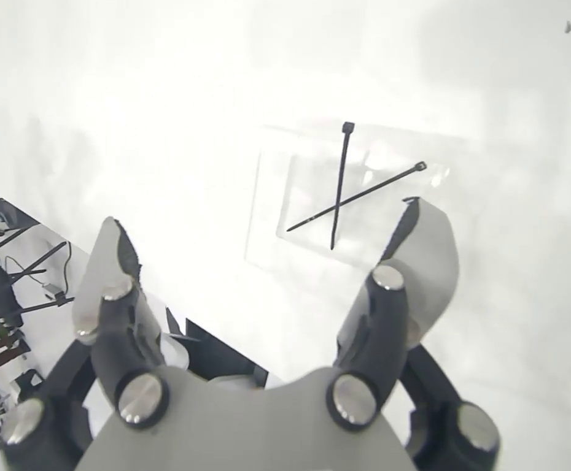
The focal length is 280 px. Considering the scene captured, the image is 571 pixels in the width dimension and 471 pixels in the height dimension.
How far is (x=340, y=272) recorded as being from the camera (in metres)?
0.211

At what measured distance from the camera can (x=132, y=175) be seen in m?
0.291

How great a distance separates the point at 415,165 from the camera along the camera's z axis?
0.519ft

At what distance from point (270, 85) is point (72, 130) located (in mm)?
282

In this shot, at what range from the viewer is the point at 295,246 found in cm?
22.3

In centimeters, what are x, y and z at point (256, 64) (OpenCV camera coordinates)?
(-2.1, -12.1, 17.8)

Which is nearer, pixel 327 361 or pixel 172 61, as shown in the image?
pixel 172 61

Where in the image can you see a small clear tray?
(271, 196)

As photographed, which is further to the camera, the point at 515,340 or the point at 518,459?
the point at 518,459

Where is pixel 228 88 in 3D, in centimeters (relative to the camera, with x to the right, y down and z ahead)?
(-4.4, -11.4, 19.6)

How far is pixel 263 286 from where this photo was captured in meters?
0.257

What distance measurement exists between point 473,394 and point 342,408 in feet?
0.614

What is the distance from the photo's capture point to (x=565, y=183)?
0.134 meters

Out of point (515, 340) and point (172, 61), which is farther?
point (172, 61)

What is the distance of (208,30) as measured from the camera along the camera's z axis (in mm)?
183

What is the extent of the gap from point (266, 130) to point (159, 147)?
0.126 meters

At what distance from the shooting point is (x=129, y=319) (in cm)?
7.9

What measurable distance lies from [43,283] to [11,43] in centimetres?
245.4
